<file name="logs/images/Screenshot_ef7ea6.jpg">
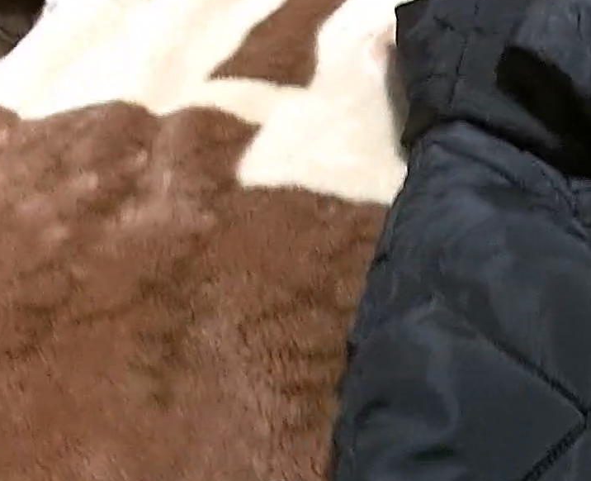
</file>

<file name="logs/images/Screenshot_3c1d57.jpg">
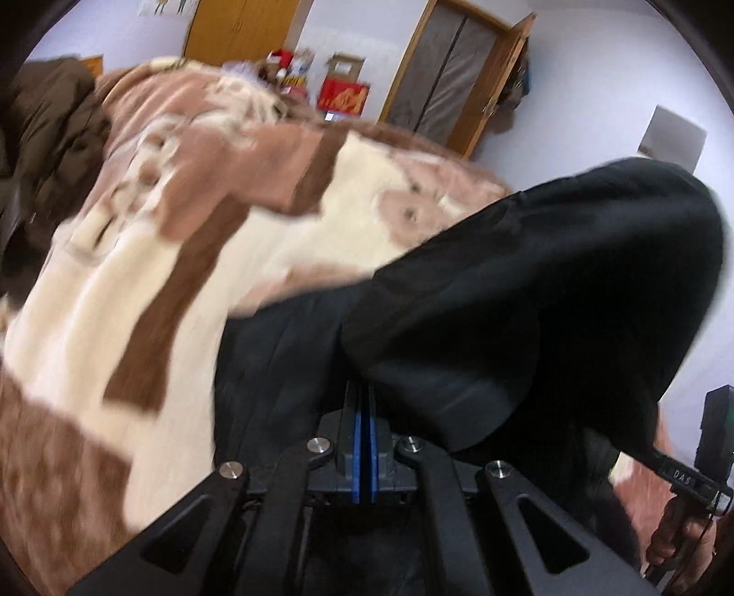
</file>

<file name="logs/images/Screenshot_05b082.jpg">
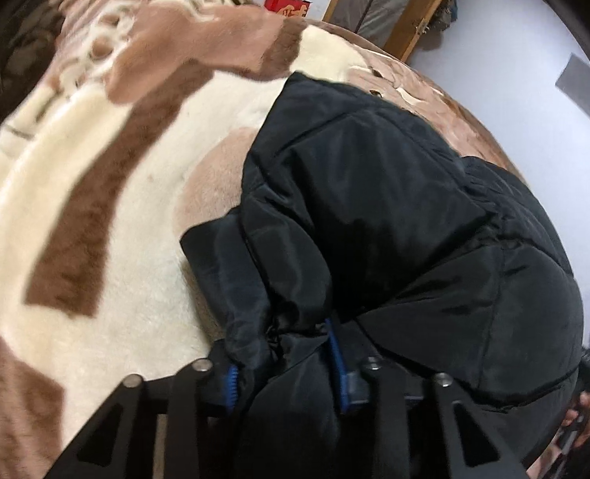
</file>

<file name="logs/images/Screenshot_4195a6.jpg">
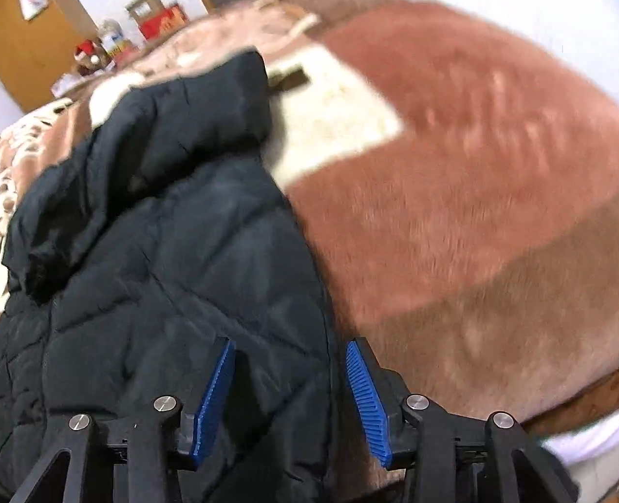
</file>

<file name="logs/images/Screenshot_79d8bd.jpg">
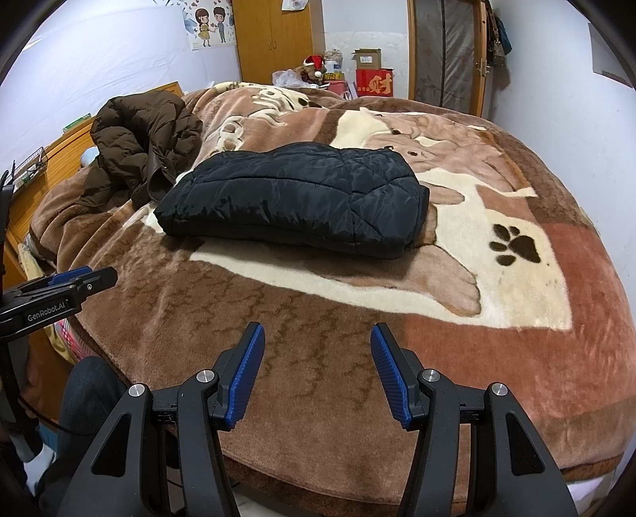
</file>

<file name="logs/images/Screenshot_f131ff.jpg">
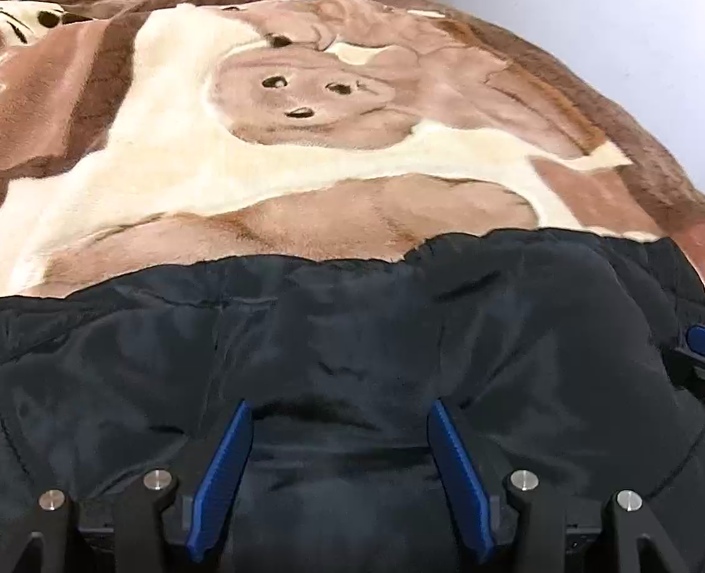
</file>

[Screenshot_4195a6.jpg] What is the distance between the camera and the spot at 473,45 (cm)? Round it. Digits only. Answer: 23
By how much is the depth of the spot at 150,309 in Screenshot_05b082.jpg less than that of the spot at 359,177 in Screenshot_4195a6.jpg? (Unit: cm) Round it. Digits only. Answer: 11
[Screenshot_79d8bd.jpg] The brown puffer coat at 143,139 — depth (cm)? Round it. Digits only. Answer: 60
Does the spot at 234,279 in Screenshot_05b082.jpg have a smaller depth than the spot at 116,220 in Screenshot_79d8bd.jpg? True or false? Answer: true
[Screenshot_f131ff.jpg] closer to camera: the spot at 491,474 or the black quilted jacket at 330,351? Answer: spot at 491,474
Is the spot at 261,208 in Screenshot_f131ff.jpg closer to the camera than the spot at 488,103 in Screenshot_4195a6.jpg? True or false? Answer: false
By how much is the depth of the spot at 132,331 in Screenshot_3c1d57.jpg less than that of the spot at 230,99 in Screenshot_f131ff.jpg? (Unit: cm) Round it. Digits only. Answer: 15
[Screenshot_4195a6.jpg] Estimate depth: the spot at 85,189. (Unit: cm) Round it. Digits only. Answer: 24
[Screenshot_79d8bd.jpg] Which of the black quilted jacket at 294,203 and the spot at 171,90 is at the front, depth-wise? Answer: black quilted jacket at 294,203
